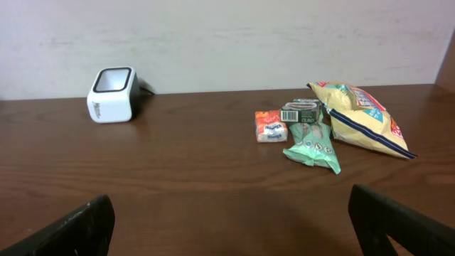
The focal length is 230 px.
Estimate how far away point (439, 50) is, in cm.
56.6
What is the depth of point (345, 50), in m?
0.563
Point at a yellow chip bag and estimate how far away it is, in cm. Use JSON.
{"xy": [365, 127], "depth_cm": 34.8}
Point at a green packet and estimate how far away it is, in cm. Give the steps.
Location: (311, 151)
Edge pixels: (285, 154), (330, 142)
Apparent span = √((330 - 285)² + (154 - 142)²) = 47 px
Actual span ≈ 7.2 cm
Depth = focal length × actual span / apparent span = 230 × 7.2 / 47 = 35.2 cm
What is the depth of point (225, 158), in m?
0.382
